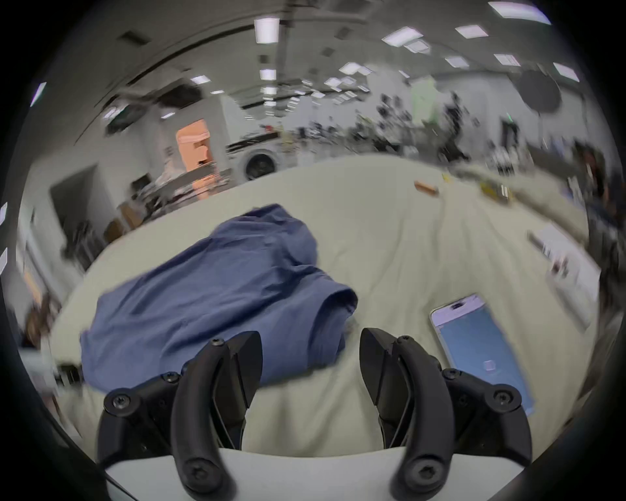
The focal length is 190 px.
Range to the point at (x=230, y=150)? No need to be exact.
Approx. 1626 millimetres
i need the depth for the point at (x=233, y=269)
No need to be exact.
Approx. 278 millimetres
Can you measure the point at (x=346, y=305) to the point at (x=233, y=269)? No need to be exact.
Approx. 194 millimetres
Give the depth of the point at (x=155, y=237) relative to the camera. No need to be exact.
Approx. 565 millimetres
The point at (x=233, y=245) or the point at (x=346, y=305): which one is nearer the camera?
The point at (x=346, y=305)
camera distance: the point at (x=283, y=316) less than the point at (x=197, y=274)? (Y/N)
Y
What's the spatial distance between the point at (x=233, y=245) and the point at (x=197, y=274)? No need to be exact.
Approx. 87 millimetres
